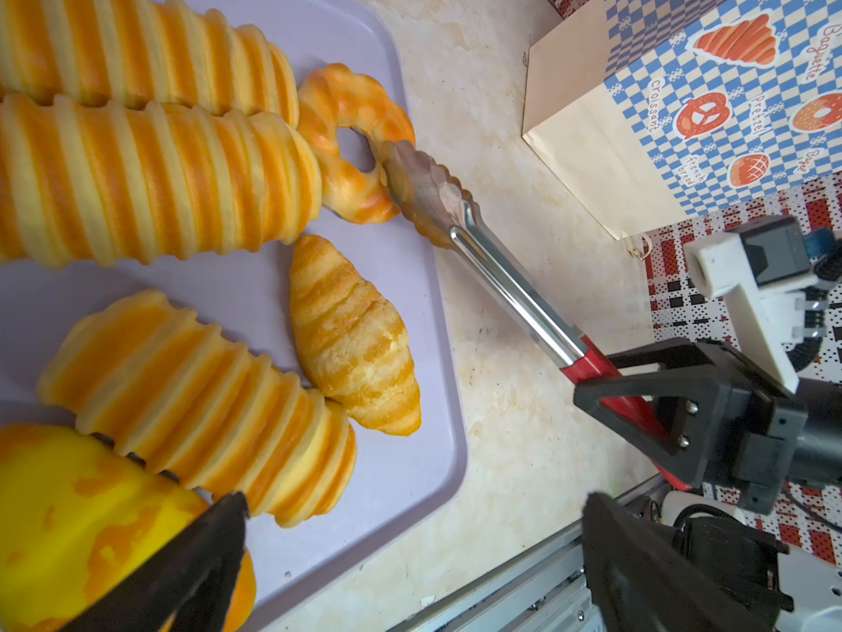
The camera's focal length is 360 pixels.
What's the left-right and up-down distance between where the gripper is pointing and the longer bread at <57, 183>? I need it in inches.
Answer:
left: 5.0 inches, then up: 2.7 inches
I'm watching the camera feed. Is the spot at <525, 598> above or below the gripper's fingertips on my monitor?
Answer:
below
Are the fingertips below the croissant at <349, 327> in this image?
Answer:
yep
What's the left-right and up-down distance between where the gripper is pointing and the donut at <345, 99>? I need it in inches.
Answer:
left: 1.7 inches, then up: 3.9 inches
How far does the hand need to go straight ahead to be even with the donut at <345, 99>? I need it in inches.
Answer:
8.4 inches
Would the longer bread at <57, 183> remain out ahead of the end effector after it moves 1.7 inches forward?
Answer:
yep
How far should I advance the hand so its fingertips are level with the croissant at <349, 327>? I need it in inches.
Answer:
4.7 inches
